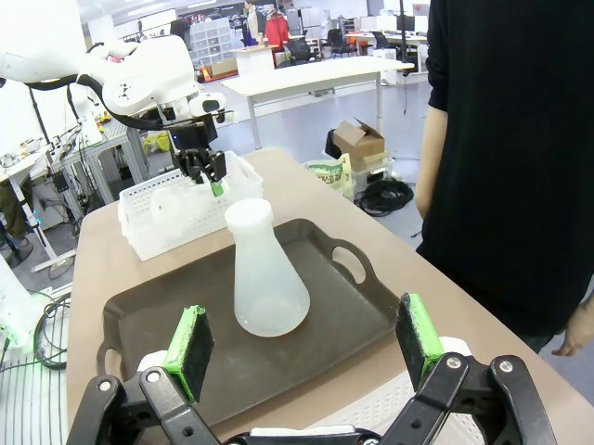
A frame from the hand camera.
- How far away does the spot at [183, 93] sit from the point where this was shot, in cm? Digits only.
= 54.1
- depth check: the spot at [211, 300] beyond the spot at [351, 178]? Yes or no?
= no
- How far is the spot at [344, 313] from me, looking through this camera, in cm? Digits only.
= 44.6
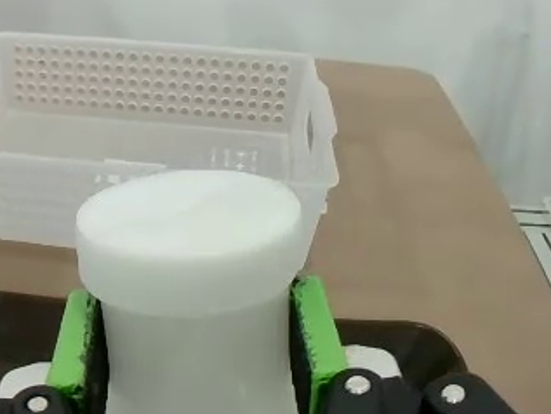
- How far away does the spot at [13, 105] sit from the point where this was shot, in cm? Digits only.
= 53.3
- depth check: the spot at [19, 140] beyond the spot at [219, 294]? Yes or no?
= yes
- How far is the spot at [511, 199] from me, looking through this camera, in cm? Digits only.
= 179.6
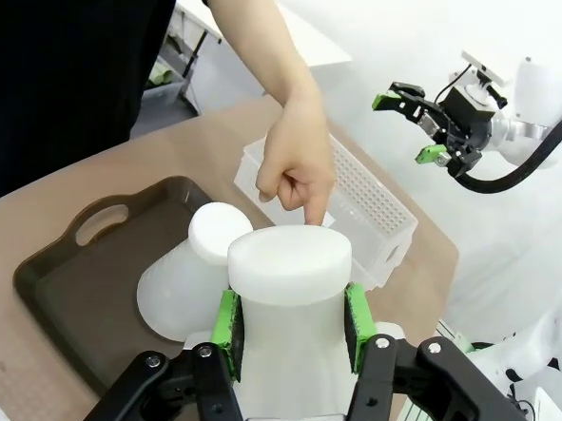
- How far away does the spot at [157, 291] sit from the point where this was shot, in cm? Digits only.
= 32.7
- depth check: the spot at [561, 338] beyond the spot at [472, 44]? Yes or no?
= no
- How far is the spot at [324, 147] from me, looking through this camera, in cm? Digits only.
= 35.6
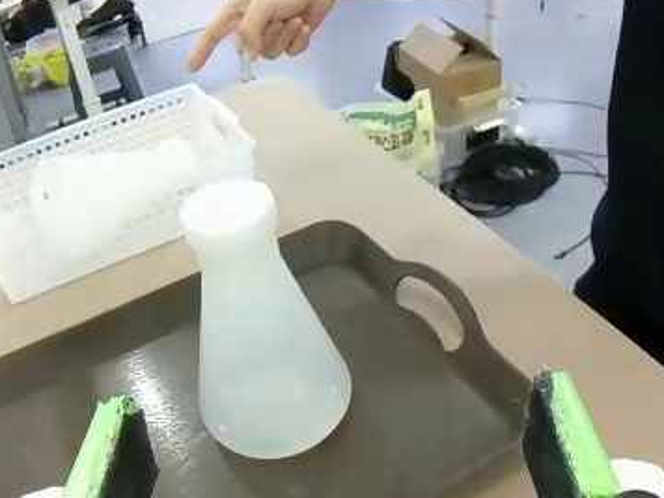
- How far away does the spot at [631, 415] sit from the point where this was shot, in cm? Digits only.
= 41.9
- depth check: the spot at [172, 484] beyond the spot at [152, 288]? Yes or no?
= no
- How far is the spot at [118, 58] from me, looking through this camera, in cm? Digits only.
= 275.9
